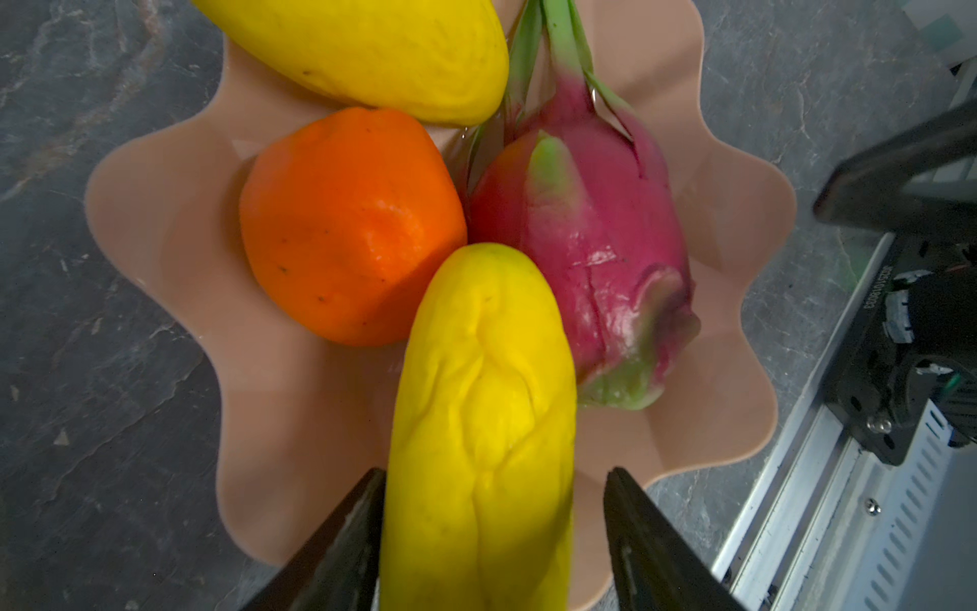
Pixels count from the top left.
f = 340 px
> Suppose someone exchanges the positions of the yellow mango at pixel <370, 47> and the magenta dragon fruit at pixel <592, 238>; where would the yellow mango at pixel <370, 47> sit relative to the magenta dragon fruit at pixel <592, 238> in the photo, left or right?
right
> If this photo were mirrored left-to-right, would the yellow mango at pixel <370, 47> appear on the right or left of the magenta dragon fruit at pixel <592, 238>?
right
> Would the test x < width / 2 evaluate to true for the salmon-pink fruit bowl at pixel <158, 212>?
yes
